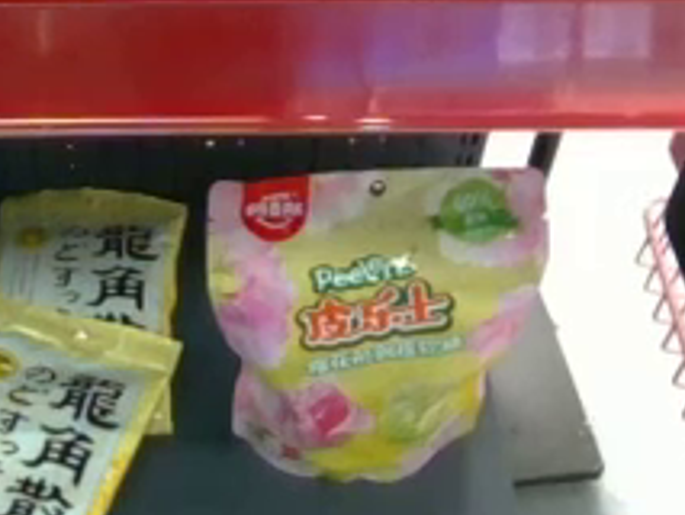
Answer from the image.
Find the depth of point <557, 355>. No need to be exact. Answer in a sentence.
The camera sees point <557, 355> at a depth of 5 feet.

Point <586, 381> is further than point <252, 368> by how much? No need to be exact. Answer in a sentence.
Taking point <252, 368> as the reference, point <586, 381> is farther away by 3 feet.

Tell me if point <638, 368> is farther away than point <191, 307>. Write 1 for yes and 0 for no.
1

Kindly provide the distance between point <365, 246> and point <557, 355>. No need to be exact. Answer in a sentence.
The straight-line distance between point <365, 246> and point <557, 355> is 3 feet.

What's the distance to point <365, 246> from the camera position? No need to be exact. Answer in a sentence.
The distance from the camera to point <365, 246> is 2 feet.

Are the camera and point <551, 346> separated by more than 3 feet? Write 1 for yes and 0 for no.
1

